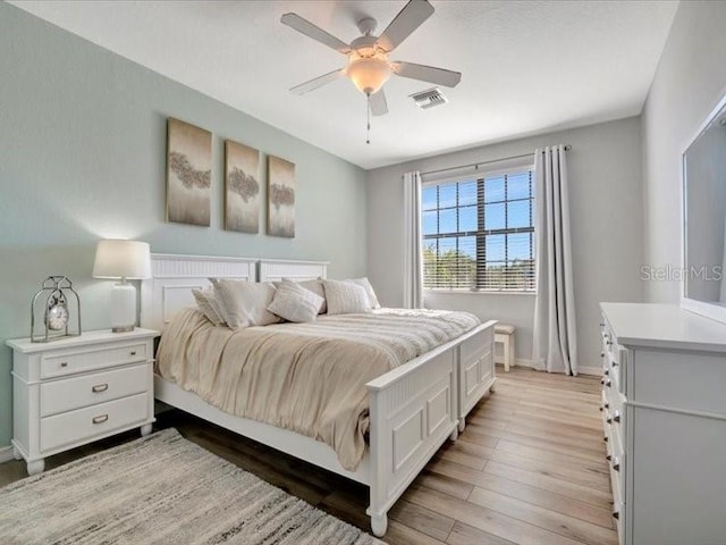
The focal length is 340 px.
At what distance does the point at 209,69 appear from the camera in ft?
8.81

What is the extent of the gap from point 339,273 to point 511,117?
271 cm

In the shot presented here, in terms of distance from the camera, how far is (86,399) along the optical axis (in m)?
2.08

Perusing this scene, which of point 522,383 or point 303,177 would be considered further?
point 303,177

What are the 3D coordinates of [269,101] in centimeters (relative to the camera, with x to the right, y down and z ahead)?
(-87, -158, 318)

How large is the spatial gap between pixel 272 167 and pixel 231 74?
1027 mm

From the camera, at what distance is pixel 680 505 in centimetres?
106

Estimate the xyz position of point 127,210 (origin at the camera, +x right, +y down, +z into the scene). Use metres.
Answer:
(-1.78, -0.47, 2.59)

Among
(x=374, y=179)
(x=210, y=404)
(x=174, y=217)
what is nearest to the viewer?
(x=210, y=404)

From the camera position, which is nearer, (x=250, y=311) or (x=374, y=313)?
(x=250, y=311)

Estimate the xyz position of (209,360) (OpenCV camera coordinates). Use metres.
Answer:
(-0.98, 0.56, 2.18)

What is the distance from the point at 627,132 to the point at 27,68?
16.5ft

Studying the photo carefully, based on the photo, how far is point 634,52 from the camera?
246 cm

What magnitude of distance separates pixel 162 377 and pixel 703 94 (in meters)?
3.58

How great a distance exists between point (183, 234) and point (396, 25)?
7.49 ft

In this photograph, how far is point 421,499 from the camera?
66.1 inches

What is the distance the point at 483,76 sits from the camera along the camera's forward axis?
276 cm

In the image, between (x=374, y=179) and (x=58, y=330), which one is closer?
(x=58, y=330)

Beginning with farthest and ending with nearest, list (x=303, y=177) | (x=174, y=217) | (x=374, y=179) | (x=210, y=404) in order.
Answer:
(x=374, y=179)
(x=303, y=177)
(x=174, y=217)
(x=210, y=404)

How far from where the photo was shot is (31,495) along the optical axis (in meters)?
1.70

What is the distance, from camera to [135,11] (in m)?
2.10

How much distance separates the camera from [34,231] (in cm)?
215

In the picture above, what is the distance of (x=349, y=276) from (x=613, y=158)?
335 cm
